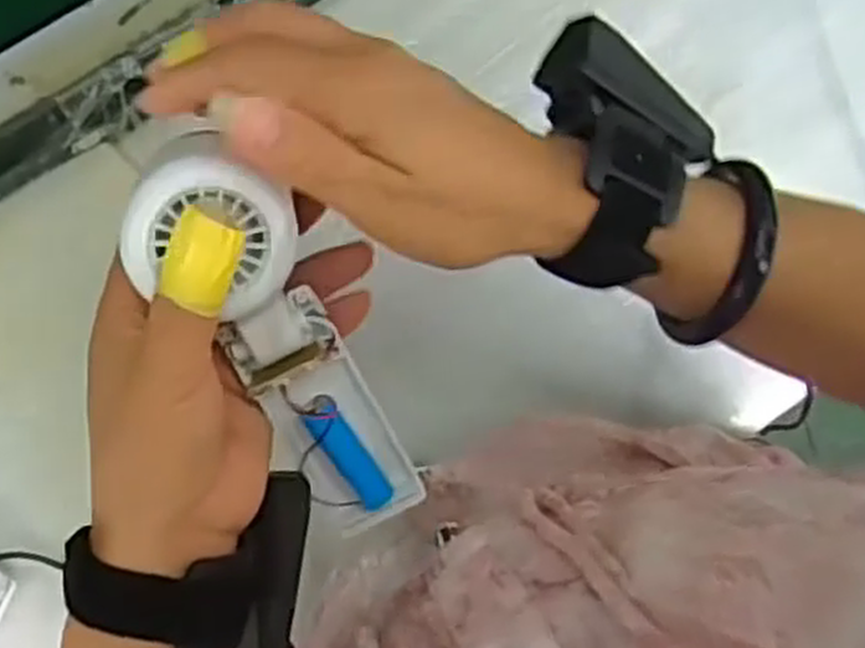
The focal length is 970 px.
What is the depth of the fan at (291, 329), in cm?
34.6
